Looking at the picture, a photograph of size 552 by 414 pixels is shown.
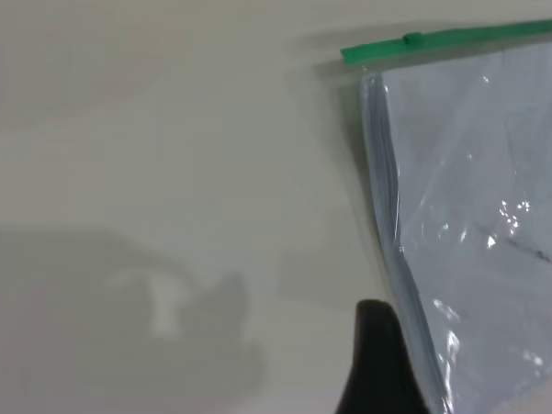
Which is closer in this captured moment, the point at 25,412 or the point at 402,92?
the point at 25,412

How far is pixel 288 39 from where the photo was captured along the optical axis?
35.5 centimetres

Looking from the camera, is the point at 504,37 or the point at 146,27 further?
the point at 504,37

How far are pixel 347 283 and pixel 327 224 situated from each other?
38mm

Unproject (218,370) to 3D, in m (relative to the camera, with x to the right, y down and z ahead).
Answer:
(-0.032, 0.090, 0.308)

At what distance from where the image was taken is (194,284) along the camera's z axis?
312mm

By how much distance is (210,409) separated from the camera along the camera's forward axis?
304 millimetres

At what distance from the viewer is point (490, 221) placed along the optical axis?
382 mm

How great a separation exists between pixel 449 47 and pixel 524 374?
0.746 feet

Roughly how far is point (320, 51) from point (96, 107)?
14.3cm

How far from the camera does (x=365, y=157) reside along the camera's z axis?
0.363 m

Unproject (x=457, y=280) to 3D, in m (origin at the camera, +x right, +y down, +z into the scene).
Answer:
(0.119, 0.048, 0.366)

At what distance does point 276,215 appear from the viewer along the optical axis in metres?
0.335

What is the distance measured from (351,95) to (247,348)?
17.4 cm

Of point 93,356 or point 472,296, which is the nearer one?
point 93,356

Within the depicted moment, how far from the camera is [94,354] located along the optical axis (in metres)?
0.289

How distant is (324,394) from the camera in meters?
0.327

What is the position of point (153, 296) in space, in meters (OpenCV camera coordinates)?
(-0.065, 0.048, 0.303)

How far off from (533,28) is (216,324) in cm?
31.9

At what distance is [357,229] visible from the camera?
1.157 feet

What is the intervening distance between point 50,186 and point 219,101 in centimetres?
10.5
